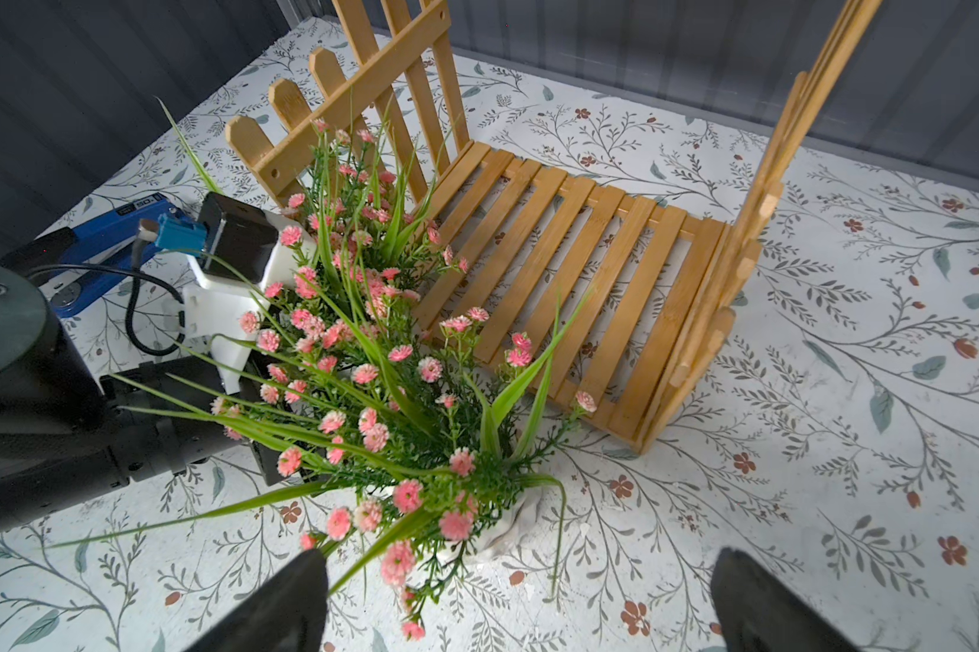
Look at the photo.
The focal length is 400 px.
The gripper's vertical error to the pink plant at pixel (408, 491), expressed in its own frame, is 2.1 cm down.
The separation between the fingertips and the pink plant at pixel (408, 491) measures 6.9 cm.
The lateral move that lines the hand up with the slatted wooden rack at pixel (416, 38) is 9.6 cm left.
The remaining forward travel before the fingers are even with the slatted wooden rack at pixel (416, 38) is 33.1 cm.
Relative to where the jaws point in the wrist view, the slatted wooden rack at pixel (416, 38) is 15.5 cm up.
